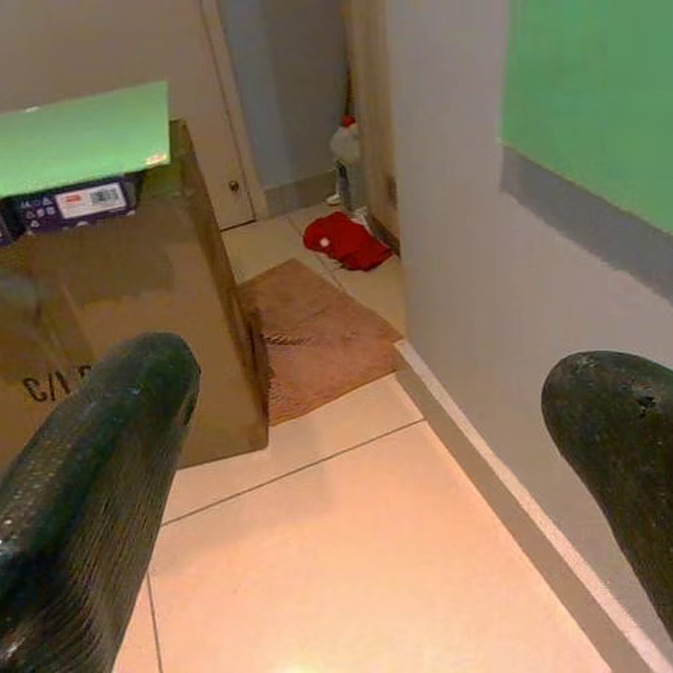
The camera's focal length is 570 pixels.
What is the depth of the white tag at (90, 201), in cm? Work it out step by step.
True size ~ 7.7 cm
Edge pixels: (58, 208), (123, 194)
Size in pixels = sqrt((123 - 58)**2 + (208 - 194)**2) = 66 px
Distance = focal length * true size / size in pixels = 570 * 7.7 / 66 = 66.5 cm
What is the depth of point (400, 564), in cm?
81.1
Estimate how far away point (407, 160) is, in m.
0.80
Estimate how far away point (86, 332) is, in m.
0.81
